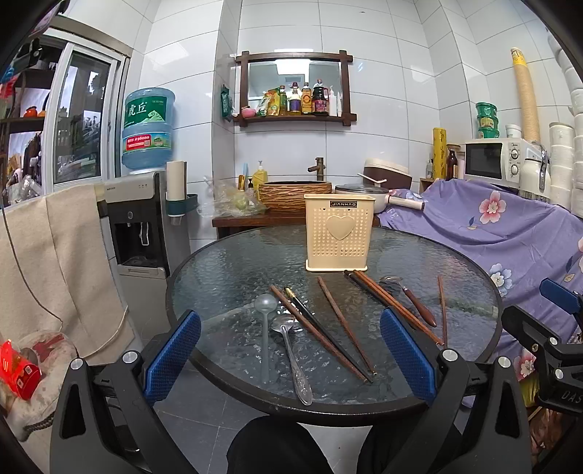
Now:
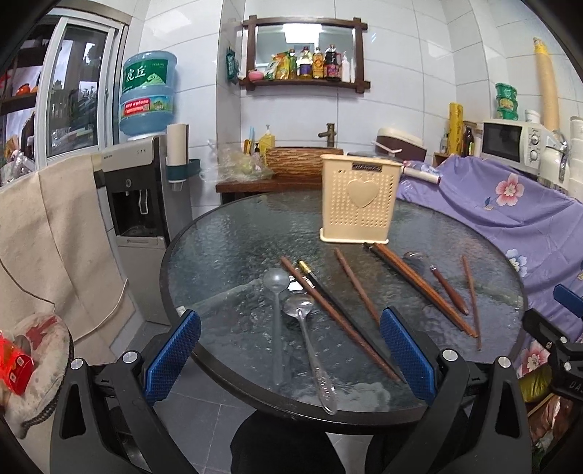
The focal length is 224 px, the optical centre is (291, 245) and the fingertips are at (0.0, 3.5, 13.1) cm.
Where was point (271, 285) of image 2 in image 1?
[261, 308]
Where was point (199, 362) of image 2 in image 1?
[200, 367]
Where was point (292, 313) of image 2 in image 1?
[277, 328]
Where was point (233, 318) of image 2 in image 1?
[229, 334]
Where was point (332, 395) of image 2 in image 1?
[308, 391]
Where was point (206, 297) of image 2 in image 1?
[206, 318]
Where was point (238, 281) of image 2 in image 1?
[234, 305]
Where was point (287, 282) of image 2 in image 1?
[275, 305]
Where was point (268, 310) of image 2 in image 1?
[258, 327]
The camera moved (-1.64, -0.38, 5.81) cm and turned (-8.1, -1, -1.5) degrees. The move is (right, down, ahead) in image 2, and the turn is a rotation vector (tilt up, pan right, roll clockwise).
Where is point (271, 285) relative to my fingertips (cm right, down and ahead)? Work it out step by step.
Match in image 1: (261, 308)
Lens distortion: too large to triangulate
Estimated depth ≈ 28.9 cm
Right of the camera ≈ -2.5 cm
Down from the camera ≈ 5.3 cm
From the fingertips = (right, down, depth) - fingertips = (-2.5, 5.3, 28.9) - (0.0, 3.5, 13.1) = (-2.5, 1.8, 15.8) cm
Would the fingertips close on that exact spot? no
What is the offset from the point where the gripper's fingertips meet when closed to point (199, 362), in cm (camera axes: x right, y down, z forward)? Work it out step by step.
Match in image 1: (200, 367)
Lens distortion: too large to triangulate
Estimated depth ≈ 18.6 cm
Right of the camera ≈ -9.1 cm
Down from the camera ≈ 11.6 cm
From the fingertips = (right, down, depth) - fingertips = (-9.1, 11.6, 18.6) - (0.0, 3.5, 13.1) = (-9.1, 8.1, 5.5) cm
Would the fingertips close on that exact spot? no
